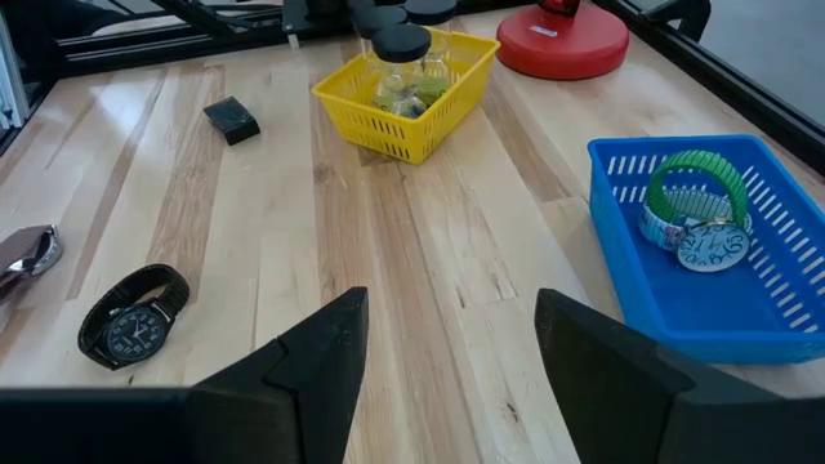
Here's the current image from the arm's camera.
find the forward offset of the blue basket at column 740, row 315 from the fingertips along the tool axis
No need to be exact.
0.13 meters or so.
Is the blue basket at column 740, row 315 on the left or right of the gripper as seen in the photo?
Right, as far as I can tell.
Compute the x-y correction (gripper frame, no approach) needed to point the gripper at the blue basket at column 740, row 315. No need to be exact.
Move the gripper 0.19 meters right and 0.08 meters down.
